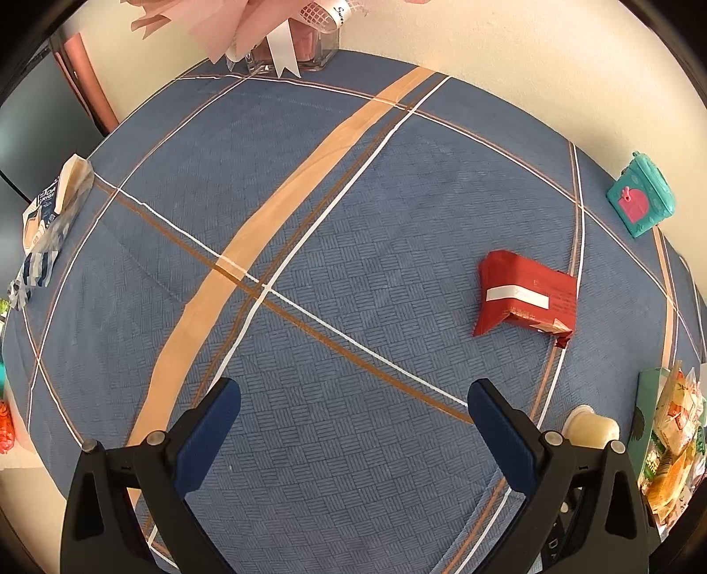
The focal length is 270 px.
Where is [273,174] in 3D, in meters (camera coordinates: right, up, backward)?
(-0.062, 0.101, -0.190)

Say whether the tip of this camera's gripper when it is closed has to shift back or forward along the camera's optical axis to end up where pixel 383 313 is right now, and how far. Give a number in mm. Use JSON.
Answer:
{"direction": "forward", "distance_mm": 29}

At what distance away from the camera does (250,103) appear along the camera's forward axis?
0.23 m

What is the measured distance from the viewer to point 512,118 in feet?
0.77

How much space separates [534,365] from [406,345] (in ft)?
0.30

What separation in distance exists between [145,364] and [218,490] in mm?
97

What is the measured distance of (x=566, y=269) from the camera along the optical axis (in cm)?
17.2

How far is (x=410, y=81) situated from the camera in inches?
9.75

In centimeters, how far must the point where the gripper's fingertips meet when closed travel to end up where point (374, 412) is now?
3.1

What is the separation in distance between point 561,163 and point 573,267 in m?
0.15

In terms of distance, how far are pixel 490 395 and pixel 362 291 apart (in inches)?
3.85

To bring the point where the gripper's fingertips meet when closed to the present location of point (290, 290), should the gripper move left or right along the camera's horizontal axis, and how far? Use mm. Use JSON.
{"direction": "left", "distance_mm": 37}

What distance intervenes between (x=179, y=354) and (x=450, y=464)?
18.1cm

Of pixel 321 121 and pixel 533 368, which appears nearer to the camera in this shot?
pixel 533 368

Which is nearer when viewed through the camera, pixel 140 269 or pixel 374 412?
pixel 374 412

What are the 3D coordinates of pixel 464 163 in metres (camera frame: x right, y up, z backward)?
(0.097, 0.121, -0.199)

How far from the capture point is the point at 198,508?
0.12 meters

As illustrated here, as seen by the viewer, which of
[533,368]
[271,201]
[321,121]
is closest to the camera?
[533,368]

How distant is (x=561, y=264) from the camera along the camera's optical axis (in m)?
0.17

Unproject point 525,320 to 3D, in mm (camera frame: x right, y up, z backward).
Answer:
(104, -10, -140)

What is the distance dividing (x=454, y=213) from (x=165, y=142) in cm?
31.2

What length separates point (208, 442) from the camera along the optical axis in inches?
2.83

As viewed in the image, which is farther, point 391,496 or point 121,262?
point 121,262

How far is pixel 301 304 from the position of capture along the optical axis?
0.16 meters

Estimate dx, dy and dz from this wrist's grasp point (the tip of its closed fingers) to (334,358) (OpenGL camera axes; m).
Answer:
(-0.010, 0.004, -0.021)

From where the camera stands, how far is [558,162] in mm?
214

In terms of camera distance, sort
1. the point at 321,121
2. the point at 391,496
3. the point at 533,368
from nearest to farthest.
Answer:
the point at 391,496 → the point at 533,368 → the point at 321,121
